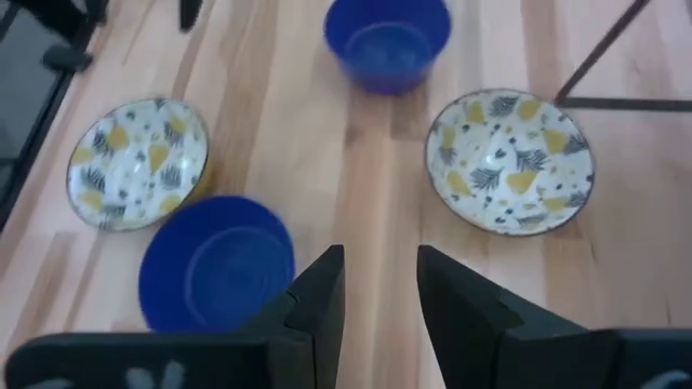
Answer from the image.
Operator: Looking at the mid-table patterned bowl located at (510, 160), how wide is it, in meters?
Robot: Approximately 0.119 m
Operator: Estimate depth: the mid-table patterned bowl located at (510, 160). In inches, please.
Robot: Approximately 11.8 in
